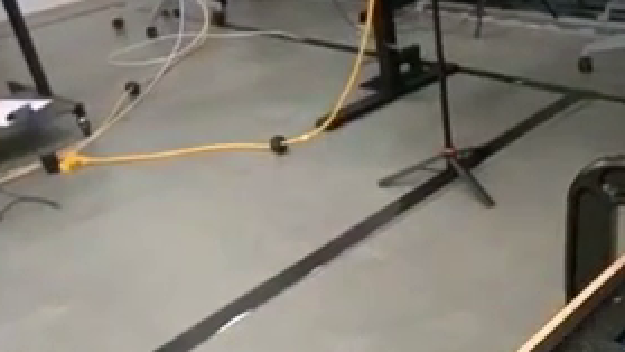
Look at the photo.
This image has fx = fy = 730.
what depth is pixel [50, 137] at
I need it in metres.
That's 3.1 m.
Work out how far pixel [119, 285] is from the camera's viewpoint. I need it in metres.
It's 2.0 m away.
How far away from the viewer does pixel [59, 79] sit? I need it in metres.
The camera is 3.8 m from pixel [59, 79].
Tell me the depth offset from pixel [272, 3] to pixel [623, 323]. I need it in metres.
-4.3 m.
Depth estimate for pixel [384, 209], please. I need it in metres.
2.1 m.
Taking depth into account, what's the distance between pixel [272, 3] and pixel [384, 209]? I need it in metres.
Roughly 2.7 m in a straight line.
